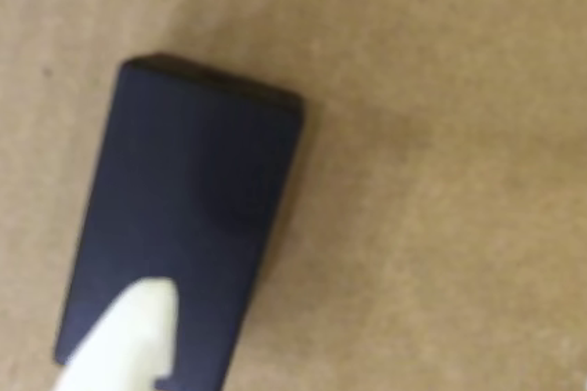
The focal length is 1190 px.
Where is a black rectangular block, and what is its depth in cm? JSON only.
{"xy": [199, 141], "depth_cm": 12.5}
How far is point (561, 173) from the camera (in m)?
0.14
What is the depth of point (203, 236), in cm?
12.7
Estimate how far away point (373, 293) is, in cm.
14.8
